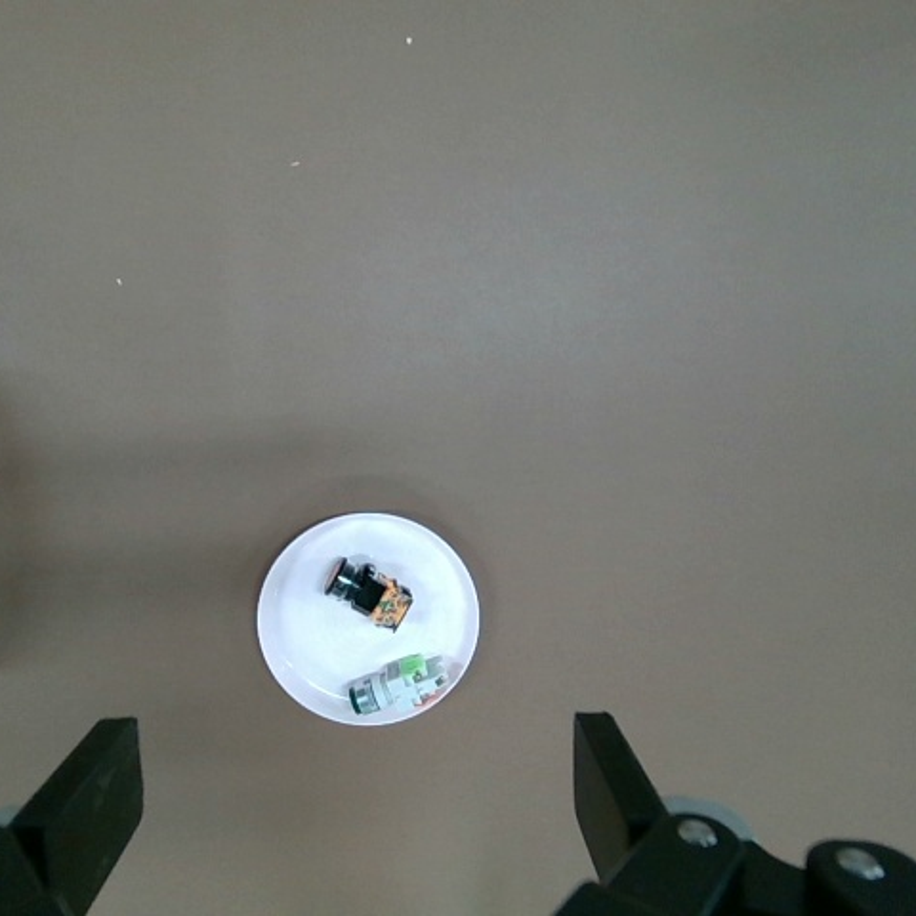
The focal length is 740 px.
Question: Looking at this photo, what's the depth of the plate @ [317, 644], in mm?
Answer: ~629 mm

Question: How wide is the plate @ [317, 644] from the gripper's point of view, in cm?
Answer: ~18.5 cm

